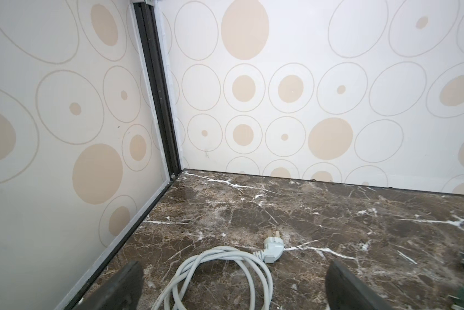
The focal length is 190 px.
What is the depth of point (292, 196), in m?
0.43
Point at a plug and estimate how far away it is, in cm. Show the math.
Position in the image: (268, 254)
Edge pixels: (264, 241), (281, 253)
Apparent span = sqrt((281 - 264)**2 + (253 - 241)**2) = 21 px
Real span ~ 3.1 cm
Depth = focal length * real span / apparent span = 190 * 3.1 / 21 = 28.0 cm
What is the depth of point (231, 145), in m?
0.53
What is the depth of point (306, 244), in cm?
32.4
